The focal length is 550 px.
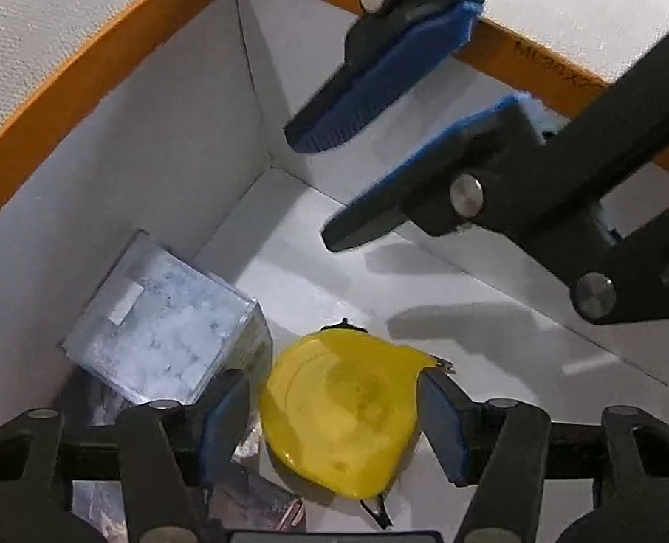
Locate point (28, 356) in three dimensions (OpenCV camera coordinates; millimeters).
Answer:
(-105, 30, 169)

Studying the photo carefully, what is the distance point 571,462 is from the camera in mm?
91

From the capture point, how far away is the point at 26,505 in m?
0.063

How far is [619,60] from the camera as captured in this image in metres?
0.242

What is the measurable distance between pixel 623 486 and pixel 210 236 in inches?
7.34

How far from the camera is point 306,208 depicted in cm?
22.4

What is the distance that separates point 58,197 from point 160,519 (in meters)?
0.117

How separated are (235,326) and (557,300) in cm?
11.5

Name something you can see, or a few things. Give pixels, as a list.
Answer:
- yellow tape measure [323,384]
- clear plastic cube [175,325]
- dark printed pack [256,502]

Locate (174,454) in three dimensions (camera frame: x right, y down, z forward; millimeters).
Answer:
(-28, 32, 91)

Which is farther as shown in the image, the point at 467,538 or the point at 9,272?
the point at 9,272

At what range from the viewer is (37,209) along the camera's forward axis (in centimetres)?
14.5

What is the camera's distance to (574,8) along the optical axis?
257 millimetres

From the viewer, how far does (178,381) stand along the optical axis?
171 mm

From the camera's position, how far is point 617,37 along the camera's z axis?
248 mm

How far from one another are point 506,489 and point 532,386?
125 mm

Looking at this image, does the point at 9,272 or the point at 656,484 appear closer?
the point at 656,484
